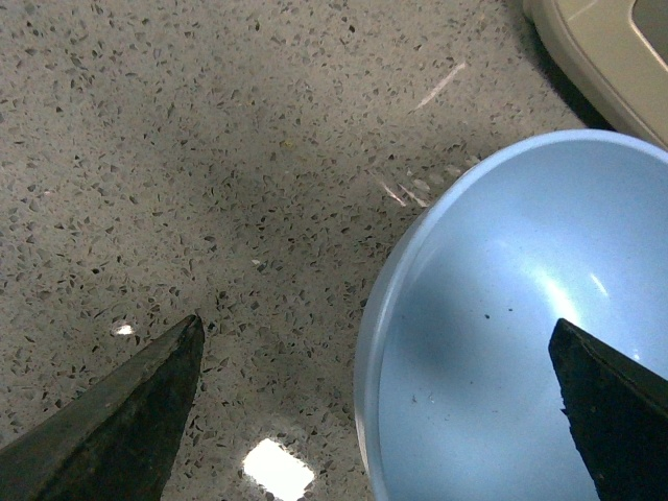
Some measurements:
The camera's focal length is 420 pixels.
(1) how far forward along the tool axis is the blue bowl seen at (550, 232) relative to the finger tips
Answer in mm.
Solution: ~58 millimeters
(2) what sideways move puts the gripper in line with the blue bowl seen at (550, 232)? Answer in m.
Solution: 0.070 meters right
